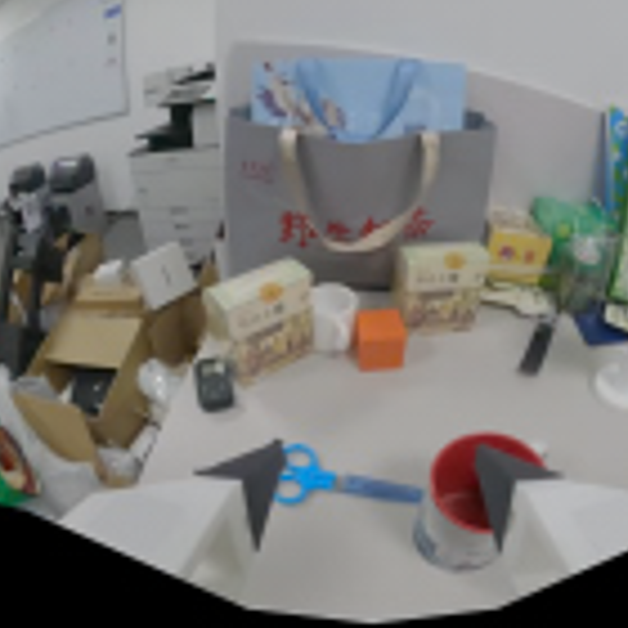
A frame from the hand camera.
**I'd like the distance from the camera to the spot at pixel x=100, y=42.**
220.6 centimeters

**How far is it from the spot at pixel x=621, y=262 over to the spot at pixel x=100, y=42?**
351.8 centimeters

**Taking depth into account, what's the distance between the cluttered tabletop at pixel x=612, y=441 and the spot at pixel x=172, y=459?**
44.0 centimeters

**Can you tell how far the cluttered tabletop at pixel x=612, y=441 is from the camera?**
30.2 centimeters

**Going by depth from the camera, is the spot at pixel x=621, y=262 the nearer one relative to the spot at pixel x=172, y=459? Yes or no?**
No

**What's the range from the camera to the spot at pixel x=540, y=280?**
51.4 centimeters

